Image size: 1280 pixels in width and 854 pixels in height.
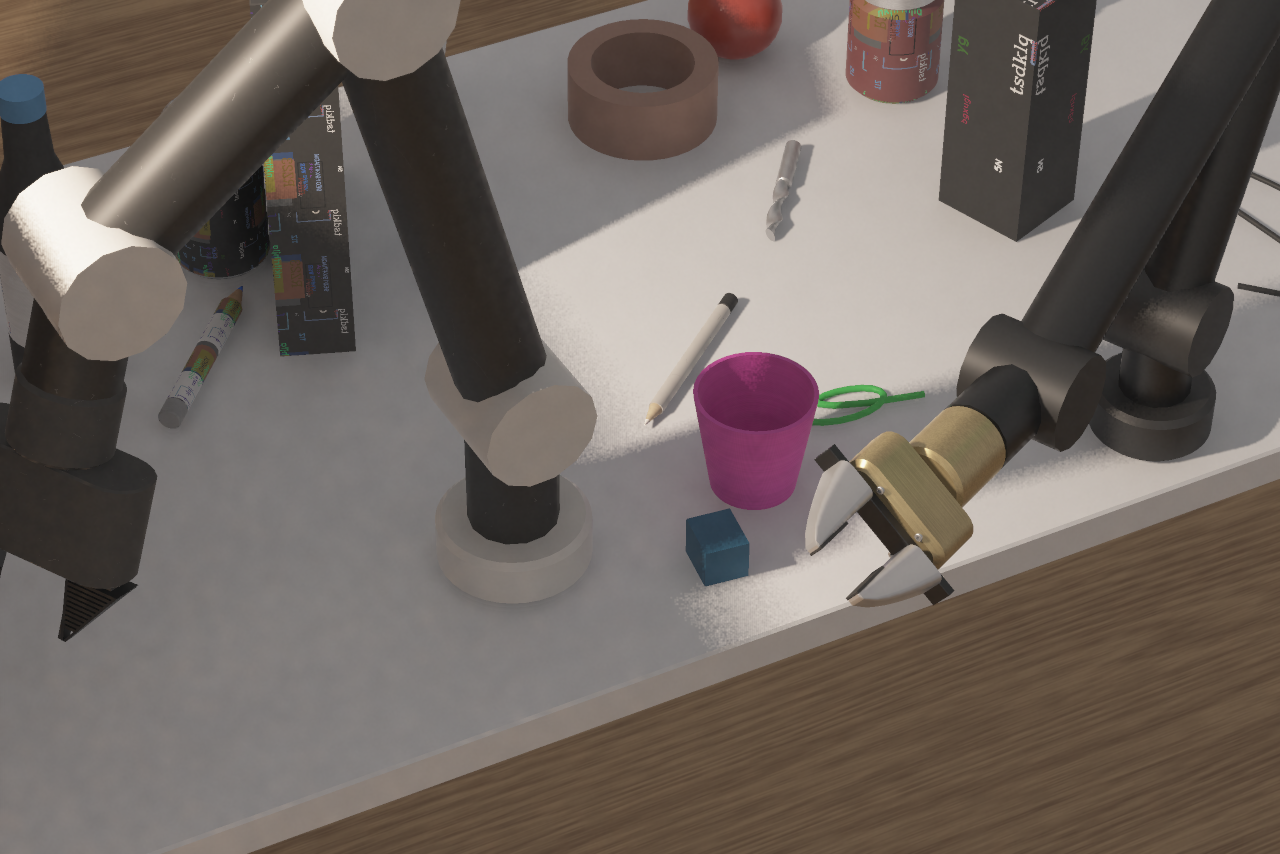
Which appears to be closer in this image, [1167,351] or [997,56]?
[1167,351]

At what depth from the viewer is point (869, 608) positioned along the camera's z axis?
2097mm

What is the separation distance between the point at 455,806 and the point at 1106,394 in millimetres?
810

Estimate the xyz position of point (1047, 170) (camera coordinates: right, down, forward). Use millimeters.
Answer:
(285, -179, 2342)

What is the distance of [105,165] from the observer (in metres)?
2.419

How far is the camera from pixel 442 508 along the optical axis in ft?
6.879

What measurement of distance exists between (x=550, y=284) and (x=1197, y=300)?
46.3cm

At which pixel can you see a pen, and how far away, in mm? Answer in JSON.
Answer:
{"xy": [691, 356], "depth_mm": 2247}

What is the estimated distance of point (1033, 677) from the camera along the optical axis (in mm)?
2876

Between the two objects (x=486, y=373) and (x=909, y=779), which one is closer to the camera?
(x=486, y=373)

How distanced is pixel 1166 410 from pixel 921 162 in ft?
1.125

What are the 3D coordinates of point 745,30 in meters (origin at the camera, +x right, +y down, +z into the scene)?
(0.078, -0.294, 2.481)

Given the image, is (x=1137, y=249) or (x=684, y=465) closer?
(x=1137, y=249)

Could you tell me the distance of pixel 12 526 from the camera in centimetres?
188.4

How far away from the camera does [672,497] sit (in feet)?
7.077

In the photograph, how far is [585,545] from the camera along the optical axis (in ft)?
6.844

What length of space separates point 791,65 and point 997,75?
0.877 ft

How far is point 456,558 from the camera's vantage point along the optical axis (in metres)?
2.072
